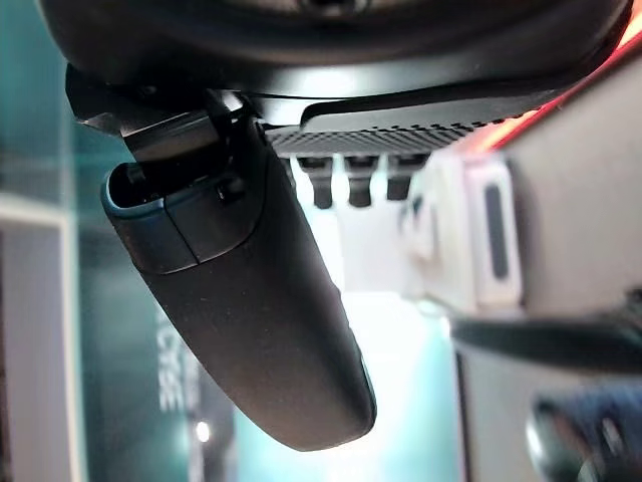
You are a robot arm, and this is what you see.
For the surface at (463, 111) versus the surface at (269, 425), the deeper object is the surface at (269, 425).
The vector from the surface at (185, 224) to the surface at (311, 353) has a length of 45 millimetres.
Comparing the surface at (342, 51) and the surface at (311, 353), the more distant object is the surface at (311, 353).
